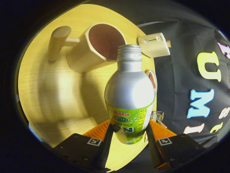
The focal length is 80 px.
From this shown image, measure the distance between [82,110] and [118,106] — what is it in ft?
0.489

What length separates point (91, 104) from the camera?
0.206 meters

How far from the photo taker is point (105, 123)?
0.421 ft

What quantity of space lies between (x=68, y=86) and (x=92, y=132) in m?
0.136

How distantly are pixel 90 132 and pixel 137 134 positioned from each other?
0.074 meters

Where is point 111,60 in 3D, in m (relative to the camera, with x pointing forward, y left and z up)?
(0.136, 0.008, 0.053)

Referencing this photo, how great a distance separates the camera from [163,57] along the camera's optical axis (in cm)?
61.2

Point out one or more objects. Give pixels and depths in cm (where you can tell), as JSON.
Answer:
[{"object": "wooden table", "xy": [53, 96]}, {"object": "cream cup", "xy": [94, 48]}, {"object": "round white coaster", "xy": [153, 80]}, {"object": "thick wooden handle", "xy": [57, 41]}, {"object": "silver bottle", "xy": [130, 89], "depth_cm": 7.3}, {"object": "small wire basket", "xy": [157, 116]}]

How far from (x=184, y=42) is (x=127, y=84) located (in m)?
0.908

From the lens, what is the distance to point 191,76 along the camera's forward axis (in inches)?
17.38

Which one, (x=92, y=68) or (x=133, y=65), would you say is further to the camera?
(x=92, y=68)

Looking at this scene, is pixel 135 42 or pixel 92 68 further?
pixel 135 42

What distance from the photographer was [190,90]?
0.451 m

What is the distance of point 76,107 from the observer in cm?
17.8

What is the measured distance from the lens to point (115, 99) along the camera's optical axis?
0.079 metres

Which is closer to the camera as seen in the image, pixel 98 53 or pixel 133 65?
pixel 133 65

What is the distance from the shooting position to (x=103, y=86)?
0.797 feet

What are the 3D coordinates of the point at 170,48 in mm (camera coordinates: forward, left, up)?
(544, -525, 449)
